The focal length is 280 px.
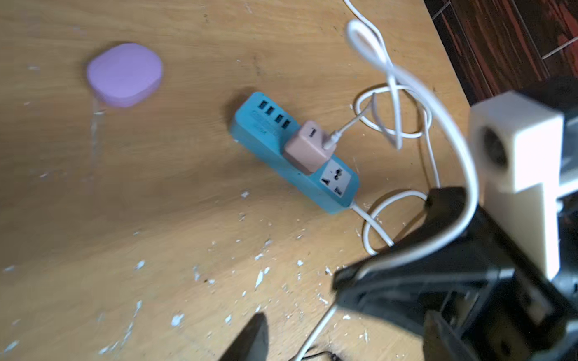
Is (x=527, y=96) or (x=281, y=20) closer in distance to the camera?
(x=527, y=96)

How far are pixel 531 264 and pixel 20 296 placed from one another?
319 millimetres

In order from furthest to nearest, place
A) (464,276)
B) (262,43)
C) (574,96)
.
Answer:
(262,43), (464,276), (574,96)

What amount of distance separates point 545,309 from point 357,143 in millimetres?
303

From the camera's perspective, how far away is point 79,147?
0.871 feet

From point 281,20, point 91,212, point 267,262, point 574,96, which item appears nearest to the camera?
point 574,96

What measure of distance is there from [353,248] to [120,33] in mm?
329

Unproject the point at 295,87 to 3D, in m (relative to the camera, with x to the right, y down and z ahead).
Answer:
(0.011, -0.118, 0.374)

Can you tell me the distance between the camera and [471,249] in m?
0.13

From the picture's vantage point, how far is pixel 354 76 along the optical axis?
42.9 cm

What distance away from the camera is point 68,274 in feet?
0.79

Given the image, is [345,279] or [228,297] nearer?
[345,279]

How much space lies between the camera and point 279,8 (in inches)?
15.80

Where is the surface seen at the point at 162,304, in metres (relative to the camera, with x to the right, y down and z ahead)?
(-0.101, 0.095, 0.256)

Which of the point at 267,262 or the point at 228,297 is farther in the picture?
the point at 267,262

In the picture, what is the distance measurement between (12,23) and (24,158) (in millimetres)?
113

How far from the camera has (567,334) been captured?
0.335 ft

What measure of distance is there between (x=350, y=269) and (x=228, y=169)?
0.20 meters

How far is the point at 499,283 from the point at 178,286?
244 mm

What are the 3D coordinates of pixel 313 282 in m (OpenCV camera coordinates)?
(0.029, 0.105, 0.310)

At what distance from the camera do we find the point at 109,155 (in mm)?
272

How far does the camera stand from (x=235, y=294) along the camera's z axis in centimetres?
27.8

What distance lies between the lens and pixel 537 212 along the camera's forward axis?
106 mm
